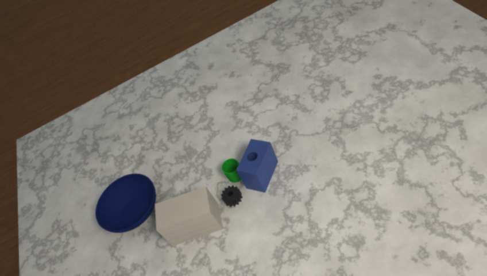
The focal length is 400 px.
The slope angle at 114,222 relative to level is 44°.
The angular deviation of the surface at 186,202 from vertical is 90°.
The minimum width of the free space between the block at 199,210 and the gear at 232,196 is 11 millimetres.
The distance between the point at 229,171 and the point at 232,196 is 65 millimetres.
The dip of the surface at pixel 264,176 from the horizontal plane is 90°.
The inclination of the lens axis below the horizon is 48°.
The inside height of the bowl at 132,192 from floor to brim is 39 millimetres.
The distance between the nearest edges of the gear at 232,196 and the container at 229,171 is 15 millimetres.
